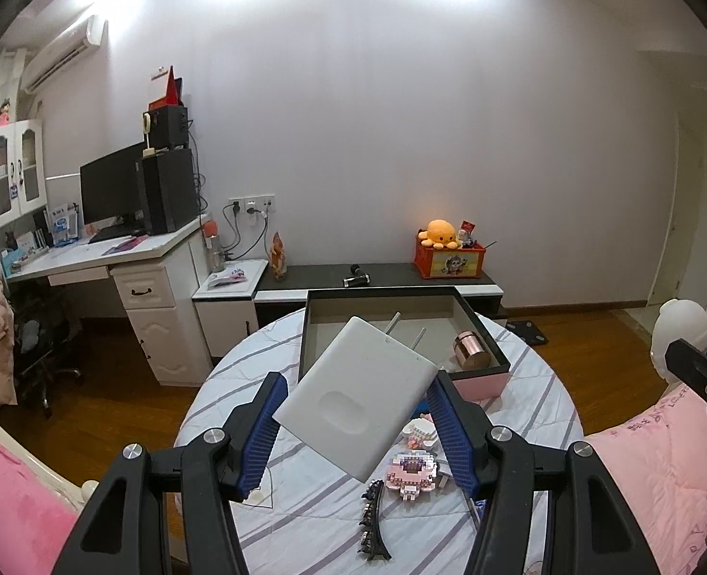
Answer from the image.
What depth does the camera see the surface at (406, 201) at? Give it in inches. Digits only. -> 57.9
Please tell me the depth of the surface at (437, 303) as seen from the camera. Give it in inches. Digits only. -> 21.7
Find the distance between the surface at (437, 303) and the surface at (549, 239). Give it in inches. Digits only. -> 62.0
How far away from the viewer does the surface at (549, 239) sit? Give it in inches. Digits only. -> 63.2
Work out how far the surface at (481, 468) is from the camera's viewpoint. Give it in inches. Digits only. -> 2.4
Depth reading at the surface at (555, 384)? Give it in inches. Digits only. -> 14.5
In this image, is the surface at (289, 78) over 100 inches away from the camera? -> No.
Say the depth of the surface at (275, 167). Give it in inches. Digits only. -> 52.7
